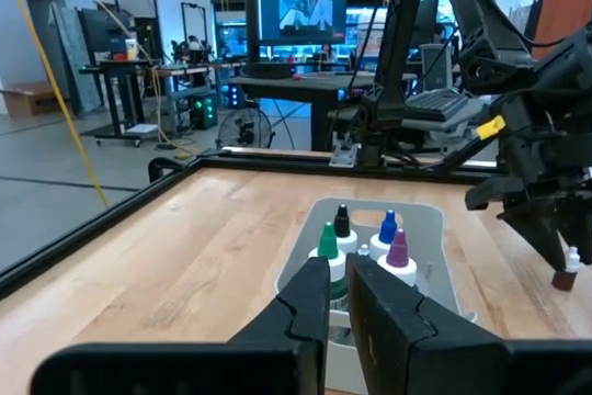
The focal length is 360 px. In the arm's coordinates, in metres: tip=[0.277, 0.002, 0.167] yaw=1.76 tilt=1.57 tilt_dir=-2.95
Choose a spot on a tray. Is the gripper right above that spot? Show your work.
Tray: at (436, 252)
Going straight down, the gripper lands: below the picture
Gap right in the picture ≈ 0.133 m
Gap up in the picture ≈ 0.232 m
Picture right, in the arm's axes = (cos(yaw), sin(yaw)) = (cos(1.76), sin(1.76)) = (-0.188, 0.982)
Picture up, in the arm's axes = (-sin(yaw), cos(yaw)) = (-0.982, -0.188)
Move = gap right × picture right + gap up × picture up = 0.133 × (-0.188, 0.982) + 0.232 × (-0.982, -0.188) = (-0.253, 0.087) m
Goal = tip + move = (0.277, 0.002) + (-0.253, 0.087) = (0.024, 0.089) m
Distance to move = √((-0.253)² + 0.087²) = 0.268 m
Lined up (within 0.02 m)? 0.268 ≥ 0.02, so no
